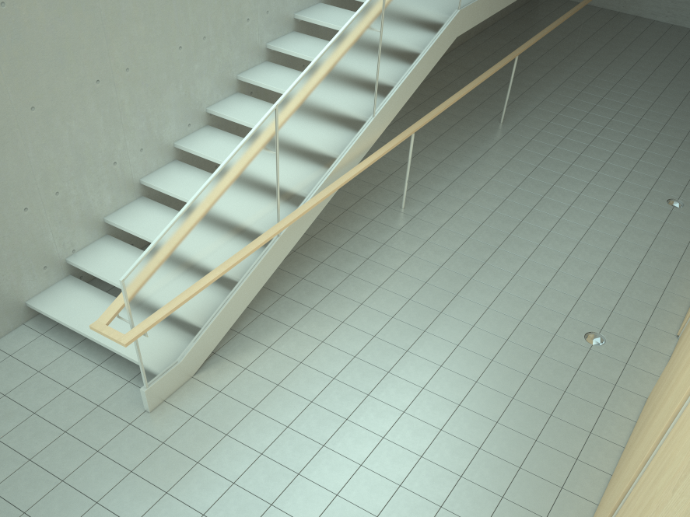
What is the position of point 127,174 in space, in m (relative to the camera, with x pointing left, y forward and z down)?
(1.92, 6.23, -0.70)

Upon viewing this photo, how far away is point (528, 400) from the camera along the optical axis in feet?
17.0

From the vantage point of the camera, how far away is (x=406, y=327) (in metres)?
5.87

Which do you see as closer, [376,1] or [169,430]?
[169,430]

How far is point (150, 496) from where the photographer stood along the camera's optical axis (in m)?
4.20

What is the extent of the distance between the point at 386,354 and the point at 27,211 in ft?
9.95

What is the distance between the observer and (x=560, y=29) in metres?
12.7

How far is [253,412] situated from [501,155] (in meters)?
5.19

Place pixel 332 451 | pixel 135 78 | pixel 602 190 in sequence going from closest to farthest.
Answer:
1. pixel 332 451
2. pixel 135 78
3. pixel 602 190

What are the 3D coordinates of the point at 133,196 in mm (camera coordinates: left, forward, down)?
(1918, 6360, -532)

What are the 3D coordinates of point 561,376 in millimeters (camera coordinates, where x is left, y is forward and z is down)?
(-1798, 5451, 959)

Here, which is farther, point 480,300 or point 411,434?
point 480,300

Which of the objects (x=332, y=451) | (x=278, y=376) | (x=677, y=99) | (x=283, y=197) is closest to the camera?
(x=332, y=451)

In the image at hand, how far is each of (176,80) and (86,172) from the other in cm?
122

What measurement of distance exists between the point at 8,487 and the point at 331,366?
2.55 meters

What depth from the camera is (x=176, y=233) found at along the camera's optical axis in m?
4.58

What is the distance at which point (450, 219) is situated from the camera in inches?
292

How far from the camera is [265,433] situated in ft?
15.5

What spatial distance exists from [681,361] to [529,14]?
10.6 metres

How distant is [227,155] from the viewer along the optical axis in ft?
21.3

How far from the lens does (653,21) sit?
530 inches

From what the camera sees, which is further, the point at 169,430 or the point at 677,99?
the point at 677,99

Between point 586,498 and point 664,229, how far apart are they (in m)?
4.05
